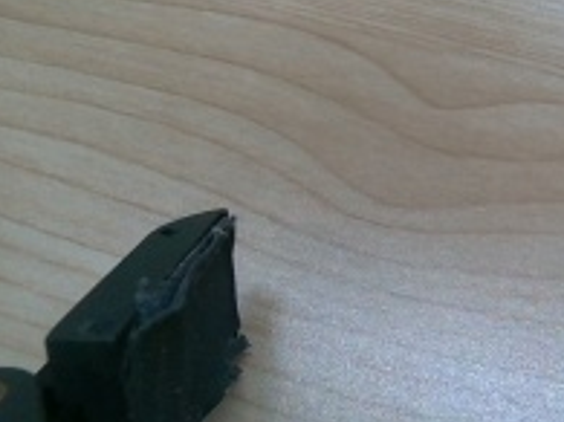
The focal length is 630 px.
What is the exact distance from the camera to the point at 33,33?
168 millimetres

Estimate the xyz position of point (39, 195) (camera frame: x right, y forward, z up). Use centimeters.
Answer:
(-5.0, 14.6, 0.3)

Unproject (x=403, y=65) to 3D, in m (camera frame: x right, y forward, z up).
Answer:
(0.029, 0.148, 0.035)

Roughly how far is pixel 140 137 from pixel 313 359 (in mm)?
66

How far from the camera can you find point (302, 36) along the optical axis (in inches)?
6.16

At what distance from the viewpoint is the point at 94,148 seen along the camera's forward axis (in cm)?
15.0

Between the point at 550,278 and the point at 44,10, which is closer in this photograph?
the point at 550,278

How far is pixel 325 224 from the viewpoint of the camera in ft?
0.43

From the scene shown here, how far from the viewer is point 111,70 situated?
159 millimetres

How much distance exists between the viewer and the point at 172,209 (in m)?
0.14

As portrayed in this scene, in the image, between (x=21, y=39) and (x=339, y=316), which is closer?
(x=339, y=316)

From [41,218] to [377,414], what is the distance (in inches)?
3.20

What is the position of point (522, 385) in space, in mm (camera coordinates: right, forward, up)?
(44, 109, -32)

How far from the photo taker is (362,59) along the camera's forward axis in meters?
0.15

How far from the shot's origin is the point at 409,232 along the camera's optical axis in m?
0.13

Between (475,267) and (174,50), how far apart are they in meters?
0.09

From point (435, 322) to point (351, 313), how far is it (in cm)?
1.6

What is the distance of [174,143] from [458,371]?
0.08 meters

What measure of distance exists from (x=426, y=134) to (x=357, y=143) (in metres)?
0.02

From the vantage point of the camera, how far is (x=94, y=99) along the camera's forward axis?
0.512 feet

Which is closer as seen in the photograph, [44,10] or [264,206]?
[264,206]
